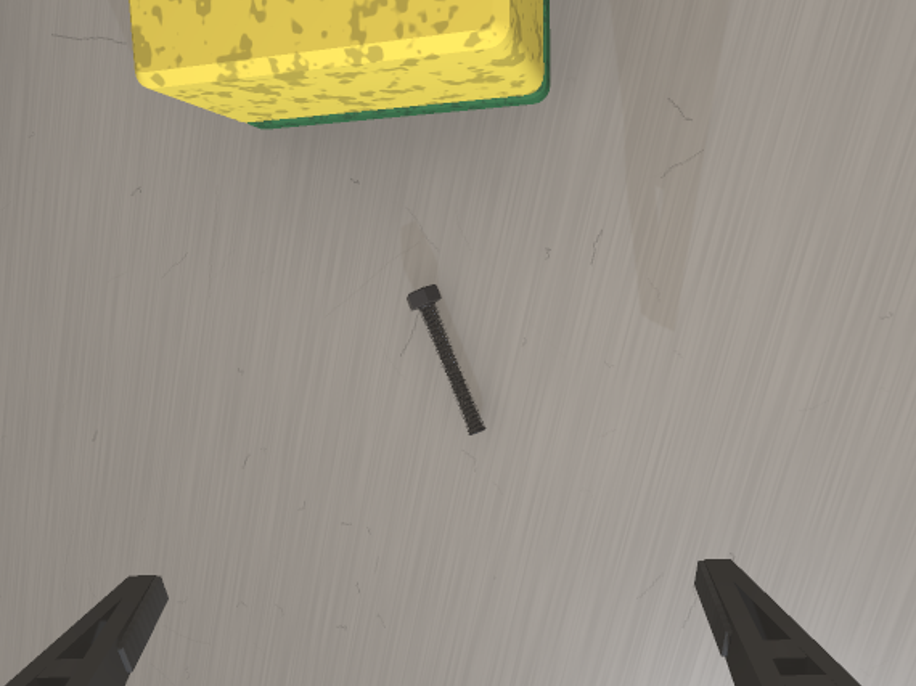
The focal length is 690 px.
The fingertips would come level with the bolt after a forward move of 1.6 in.
Straight-line range from the fingertips to pixel (246, 272): 3.2 in.
For a straight-on approach to the bolt, shift the end effector 0.1 in right and 0.9 in up.
